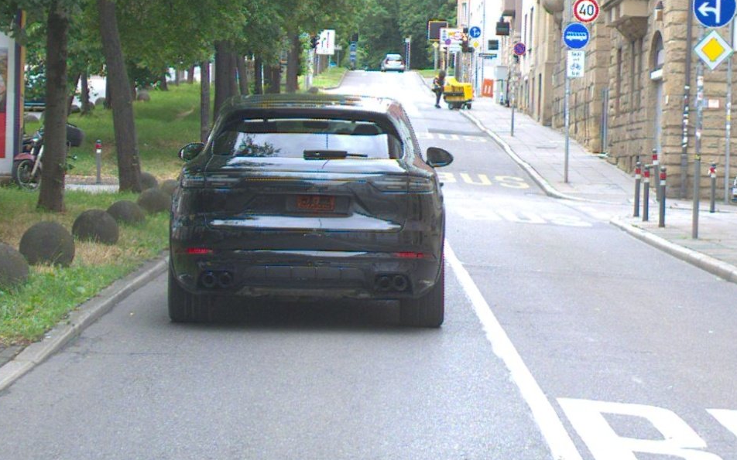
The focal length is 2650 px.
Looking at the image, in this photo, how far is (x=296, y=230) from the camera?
17.8 meters

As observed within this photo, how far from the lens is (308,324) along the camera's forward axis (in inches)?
759

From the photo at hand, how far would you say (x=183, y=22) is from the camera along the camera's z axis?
1660 inches

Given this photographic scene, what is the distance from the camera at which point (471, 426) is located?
1323cm

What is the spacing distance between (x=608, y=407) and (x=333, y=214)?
159 inches

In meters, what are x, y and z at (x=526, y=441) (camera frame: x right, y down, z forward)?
(0.76, 1.01, 12.72)

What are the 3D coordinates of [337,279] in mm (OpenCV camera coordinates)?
(-207, 332, 17864)

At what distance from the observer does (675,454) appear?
1245 cm

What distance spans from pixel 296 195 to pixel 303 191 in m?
0.06

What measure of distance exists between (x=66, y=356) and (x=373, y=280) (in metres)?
2.56

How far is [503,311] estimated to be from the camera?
20853 mm

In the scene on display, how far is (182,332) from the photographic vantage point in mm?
18545

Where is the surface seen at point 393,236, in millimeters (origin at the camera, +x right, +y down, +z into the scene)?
(167, 44, 17829)

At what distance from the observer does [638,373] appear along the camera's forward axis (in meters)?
16.5

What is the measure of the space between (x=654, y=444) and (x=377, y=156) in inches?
224

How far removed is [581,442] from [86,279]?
8898mm

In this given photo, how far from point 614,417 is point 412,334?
4.88 metres

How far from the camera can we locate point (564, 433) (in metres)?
13.2
